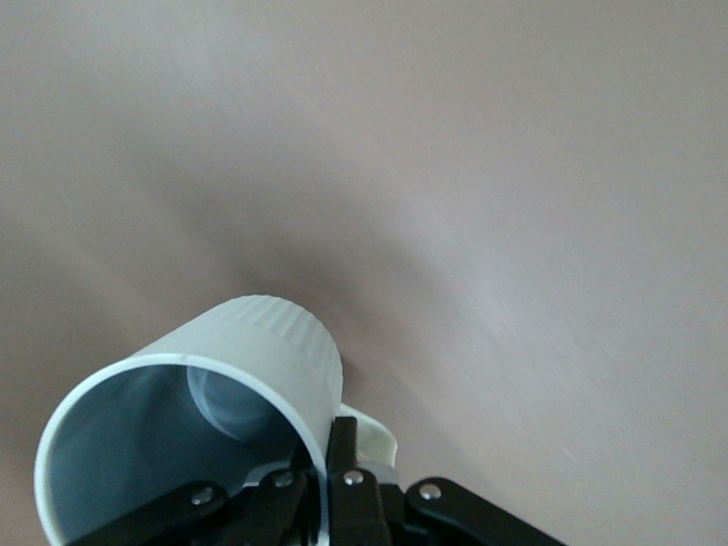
Along the camera's viewing axis, the cup seen at 255,349 is fifteen centimetres out.
Along the camera's viewing axis, pixel 602,435 is twenty-six centimetres out.
By my estimate, pixel 548,71 is twenty-six centimetres from the camera.
Looking through the camera, pixel 587,210 is about twenty-six centimetres away.
Pixel 587,210 and the cup seen at 255,349 sit about twenty centimetres from each other.
The distance from the camera to pixel 46,61 is twenty-nine centimetres.
